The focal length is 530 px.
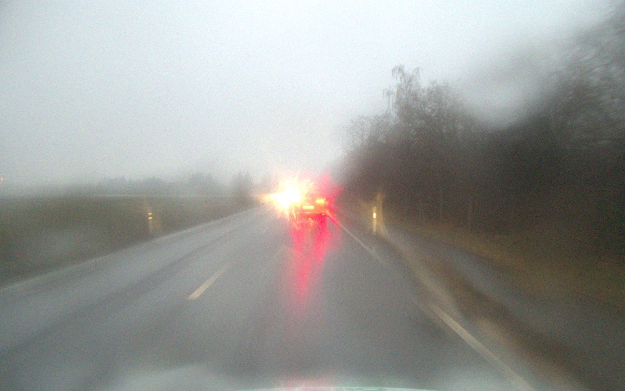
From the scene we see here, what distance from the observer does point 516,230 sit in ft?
69.9

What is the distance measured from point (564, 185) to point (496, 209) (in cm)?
701

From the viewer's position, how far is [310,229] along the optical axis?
24031 mm

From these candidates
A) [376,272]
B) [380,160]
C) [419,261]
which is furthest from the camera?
[380,160]

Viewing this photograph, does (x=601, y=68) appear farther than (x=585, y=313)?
Yes

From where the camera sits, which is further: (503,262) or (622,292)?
(503,262)

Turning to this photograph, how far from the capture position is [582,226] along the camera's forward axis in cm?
1507

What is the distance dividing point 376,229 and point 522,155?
5.91 metres

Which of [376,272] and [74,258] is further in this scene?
[376,272]

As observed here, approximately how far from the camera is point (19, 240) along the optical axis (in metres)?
27.6

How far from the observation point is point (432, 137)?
28832mm

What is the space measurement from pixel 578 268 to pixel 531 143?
5.83 meters

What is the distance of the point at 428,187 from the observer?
3081cm

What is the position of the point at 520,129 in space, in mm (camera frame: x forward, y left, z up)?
(19331, -7447, 2216)

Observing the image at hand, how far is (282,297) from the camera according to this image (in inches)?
308

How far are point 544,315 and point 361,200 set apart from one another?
42.5ft

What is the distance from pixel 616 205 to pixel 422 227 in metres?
14.6

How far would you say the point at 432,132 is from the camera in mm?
28552

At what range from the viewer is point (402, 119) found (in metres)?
32.9

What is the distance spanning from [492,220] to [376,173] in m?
29.6

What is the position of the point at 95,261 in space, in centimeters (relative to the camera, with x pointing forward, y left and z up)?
(1269, 537, -158)

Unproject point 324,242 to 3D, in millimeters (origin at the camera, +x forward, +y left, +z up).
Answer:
(23745, -284, -2166)

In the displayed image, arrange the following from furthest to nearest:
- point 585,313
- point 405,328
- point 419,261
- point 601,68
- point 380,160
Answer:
point 380,160
point 601,68
point 419,261
point 585,313
point 405,328
